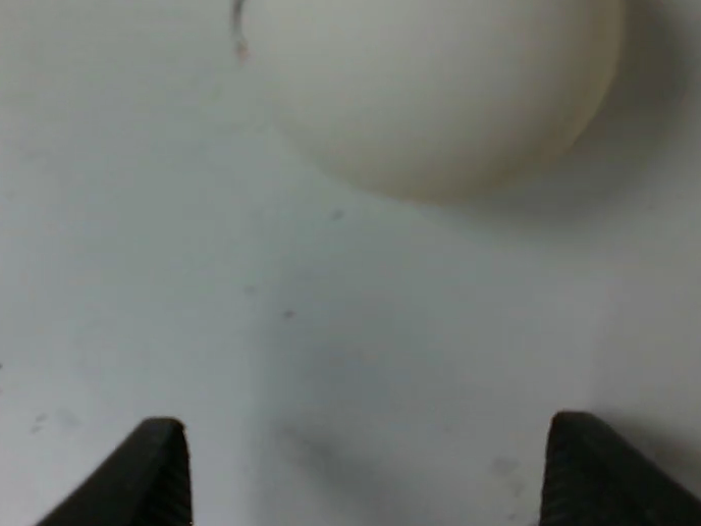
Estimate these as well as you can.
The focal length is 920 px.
the point at (412, 177)/the point at (650, 212) closer to camera - the point at (412, 177)
proximity winner the point at (435, 170) vs the point at (535, 315) - the point at (435, 170)
the point at (258, 133) depth - 12.8cm
3D distance between the point at (484, 266) and the point at (535, 315) - 1.0cm
the point at (484, 266) z distance from camera - 12.7cm
the point at (258, 133) to the point at (435, 170) straight line - 3.9cm
depth to the point at (303, 479) - 14.1cm
Euclidean distance the point at (303, 479) to the point at (650, 212) - 6.4cm
